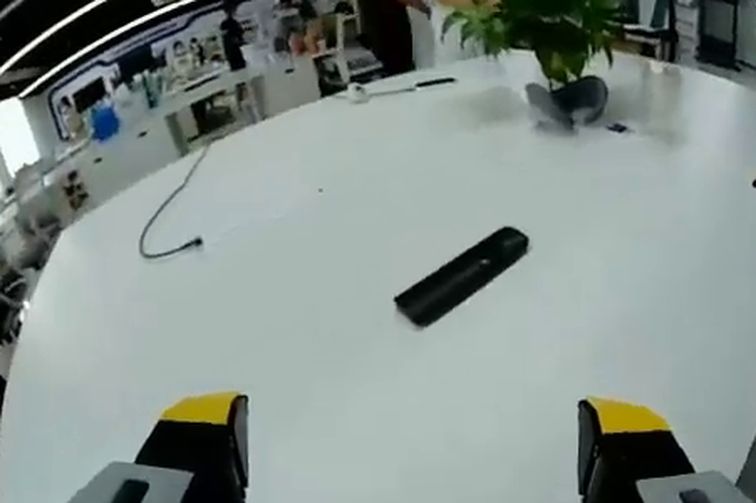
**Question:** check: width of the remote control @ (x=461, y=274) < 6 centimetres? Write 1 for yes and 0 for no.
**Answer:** 1

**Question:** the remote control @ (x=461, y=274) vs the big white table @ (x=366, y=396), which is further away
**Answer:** the remote control

